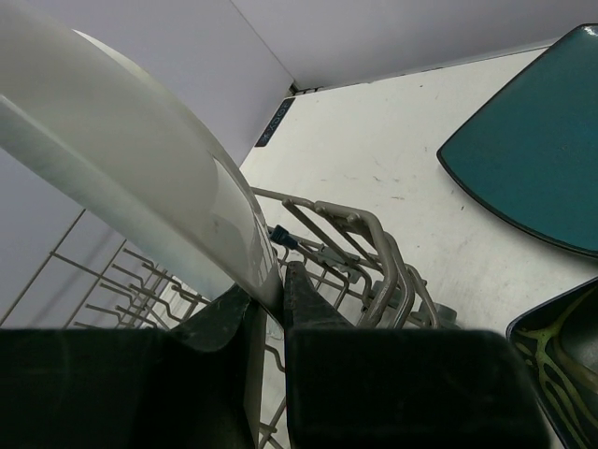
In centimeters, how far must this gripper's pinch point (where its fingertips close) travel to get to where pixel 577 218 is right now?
22.1

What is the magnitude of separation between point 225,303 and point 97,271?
493 mm

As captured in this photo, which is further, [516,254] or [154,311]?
[154,311]

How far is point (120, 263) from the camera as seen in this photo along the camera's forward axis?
531 millimetres

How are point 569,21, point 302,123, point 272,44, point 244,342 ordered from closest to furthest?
point 244,342
point 569,21
point 302,123
point 272,44

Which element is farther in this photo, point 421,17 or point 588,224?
point 421,17

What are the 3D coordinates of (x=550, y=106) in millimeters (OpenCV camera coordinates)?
(218, -102, 305)

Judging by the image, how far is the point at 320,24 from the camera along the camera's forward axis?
0.540 metres

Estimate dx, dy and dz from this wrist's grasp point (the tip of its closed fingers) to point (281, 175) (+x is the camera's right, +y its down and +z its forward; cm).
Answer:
(-1.0, -9.4, 38.9)

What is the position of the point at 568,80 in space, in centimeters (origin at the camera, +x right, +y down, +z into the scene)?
(23.2, -12.3, 30.4)

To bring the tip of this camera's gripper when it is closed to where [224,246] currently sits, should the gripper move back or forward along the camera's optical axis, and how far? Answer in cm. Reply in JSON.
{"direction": "back", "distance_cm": 5.4}

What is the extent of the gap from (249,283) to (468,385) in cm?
7.4

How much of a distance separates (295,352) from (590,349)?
0.839ft

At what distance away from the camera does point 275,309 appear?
10.7 centimetres

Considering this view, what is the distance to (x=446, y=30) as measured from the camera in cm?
45.1

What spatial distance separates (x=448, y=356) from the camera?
0.107 feet

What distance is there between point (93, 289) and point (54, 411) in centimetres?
55.6

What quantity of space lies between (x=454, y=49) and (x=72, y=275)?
0.588 meters

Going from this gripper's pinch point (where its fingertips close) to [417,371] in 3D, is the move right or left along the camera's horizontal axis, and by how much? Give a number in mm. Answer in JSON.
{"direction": "right", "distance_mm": 16}

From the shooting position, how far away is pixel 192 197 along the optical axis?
93 millimetres

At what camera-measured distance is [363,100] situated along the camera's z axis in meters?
0.509

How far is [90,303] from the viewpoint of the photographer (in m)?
0.515

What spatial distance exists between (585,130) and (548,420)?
0.215m

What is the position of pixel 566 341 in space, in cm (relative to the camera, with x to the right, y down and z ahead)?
(16.4, 6.8, 21.7)

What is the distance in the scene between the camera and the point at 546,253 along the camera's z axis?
0.863 feet

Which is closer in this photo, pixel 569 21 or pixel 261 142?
pixel 569 21

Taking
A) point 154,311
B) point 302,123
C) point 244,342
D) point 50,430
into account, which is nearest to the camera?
point 50,430
